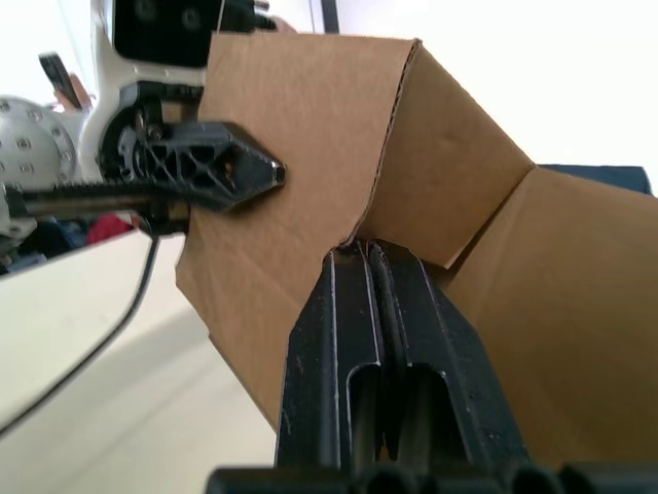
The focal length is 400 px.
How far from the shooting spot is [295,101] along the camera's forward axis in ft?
0.333

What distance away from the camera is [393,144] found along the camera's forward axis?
0.291ft

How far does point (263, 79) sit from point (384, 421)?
0.303 feet

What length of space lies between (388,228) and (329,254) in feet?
0.066

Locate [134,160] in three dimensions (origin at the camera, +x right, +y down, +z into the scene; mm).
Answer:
(-75, -32, 153)

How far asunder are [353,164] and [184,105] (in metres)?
0.099

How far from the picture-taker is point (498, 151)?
0.097m

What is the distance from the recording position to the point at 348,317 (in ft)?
0.213

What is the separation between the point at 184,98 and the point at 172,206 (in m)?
0.042

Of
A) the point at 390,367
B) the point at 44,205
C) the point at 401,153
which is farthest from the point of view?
the point at 44,205

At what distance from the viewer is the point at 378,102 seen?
0.081 meters

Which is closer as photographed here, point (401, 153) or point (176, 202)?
point (401, 153)

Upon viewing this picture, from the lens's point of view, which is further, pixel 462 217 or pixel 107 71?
pixel 107 71

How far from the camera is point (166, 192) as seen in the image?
5.67 inches

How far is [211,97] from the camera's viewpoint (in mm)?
135

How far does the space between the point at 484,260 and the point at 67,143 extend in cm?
19.9

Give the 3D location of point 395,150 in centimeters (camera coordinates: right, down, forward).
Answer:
(1.4, -2.1, 9.0)

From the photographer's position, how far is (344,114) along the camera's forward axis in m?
0.089

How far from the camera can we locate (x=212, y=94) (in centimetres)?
13.5

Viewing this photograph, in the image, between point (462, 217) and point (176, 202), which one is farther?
point (176, 202)

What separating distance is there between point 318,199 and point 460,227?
0.122 feet

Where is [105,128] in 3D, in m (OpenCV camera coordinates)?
(-0.089, -0.046, 0.158)

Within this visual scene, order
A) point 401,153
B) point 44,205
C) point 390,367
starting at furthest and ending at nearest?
point 44,205 > point 401,153 > point 390,367
